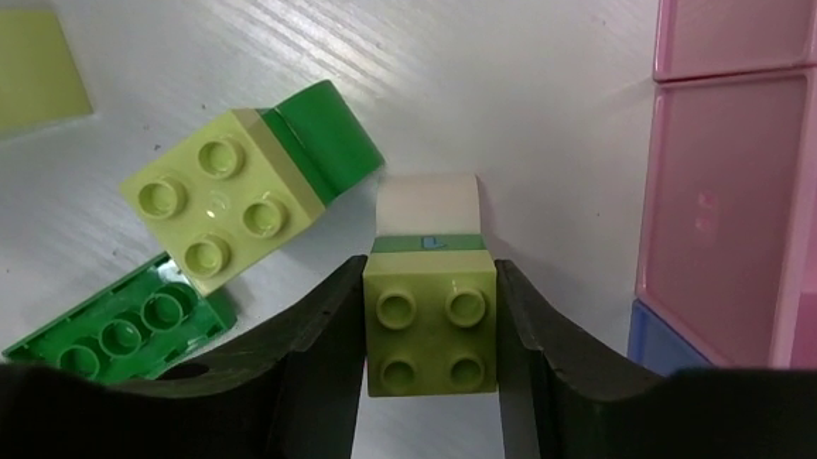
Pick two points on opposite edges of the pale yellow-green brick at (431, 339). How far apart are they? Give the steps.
Physical size ≈ 3.4 cm
Edges: (428, 252), (433, 393)
Size in the image = √((433 − 428)² + (393 − 252)²) = 141 px
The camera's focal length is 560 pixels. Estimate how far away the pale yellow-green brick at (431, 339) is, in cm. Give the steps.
Distance = focal length × physical size / size in the image = 560 × 3.4 / 141 = 13.5 cm
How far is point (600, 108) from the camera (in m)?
0.18
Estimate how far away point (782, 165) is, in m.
0.12
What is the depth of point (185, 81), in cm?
17.2
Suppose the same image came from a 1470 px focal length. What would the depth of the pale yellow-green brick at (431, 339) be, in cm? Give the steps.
Distance = focal length × physical size / size in the image = 1470 × 3.4 / 141 = 35.4 cm
